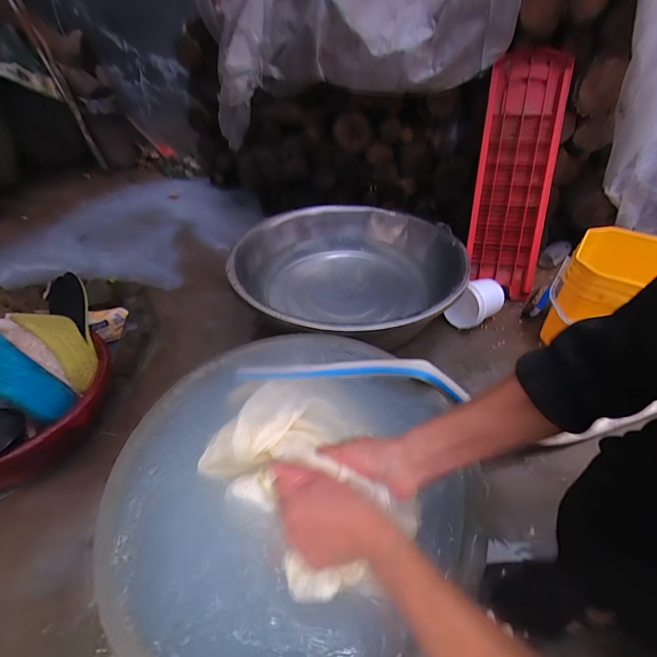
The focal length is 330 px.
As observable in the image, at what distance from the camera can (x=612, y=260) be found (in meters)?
0.793

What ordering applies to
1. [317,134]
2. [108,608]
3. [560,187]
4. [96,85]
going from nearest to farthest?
[108,608], [560,187], [317,134], [96,85]

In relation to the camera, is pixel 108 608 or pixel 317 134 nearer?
pixel 108 608

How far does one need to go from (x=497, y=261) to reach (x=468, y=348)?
319 mm

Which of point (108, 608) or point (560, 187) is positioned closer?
point (108, 608)

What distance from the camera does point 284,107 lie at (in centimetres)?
103.0

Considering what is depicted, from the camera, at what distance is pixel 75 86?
4.874 feet

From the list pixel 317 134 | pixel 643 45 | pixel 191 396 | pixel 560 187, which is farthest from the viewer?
pixel 317 134

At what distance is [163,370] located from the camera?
901 mm

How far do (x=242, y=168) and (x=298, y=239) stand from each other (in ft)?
1.235

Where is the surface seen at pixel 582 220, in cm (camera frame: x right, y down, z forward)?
(80.2, -34.1, 105.0)

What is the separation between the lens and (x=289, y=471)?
34.9cm

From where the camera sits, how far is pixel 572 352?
33.1 cm

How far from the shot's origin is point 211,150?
1514 millimetres

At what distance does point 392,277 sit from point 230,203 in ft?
2.879

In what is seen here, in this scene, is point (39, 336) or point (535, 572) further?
point (39, 336)

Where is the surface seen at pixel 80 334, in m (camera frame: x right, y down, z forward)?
(-0.477, 0.011, 0.639)

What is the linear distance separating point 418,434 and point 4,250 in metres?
1.487

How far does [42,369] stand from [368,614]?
2.025 ft

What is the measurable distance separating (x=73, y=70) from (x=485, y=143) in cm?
176.9

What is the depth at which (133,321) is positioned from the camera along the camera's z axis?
3.111 feet

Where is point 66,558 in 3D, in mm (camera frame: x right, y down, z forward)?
(-428, 376, 543)

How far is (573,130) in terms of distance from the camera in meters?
0.928
